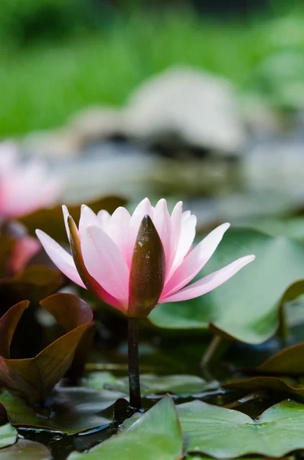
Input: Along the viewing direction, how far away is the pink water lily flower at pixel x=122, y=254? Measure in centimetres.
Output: 46.9
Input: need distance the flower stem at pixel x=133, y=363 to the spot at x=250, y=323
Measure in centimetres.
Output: 11.6
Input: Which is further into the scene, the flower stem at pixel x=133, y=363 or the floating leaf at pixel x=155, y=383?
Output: floating leaf
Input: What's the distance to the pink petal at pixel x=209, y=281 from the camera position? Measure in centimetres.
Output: 46.9
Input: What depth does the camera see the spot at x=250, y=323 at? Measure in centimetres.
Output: 57.1
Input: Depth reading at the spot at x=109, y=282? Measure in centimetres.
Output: 46.0
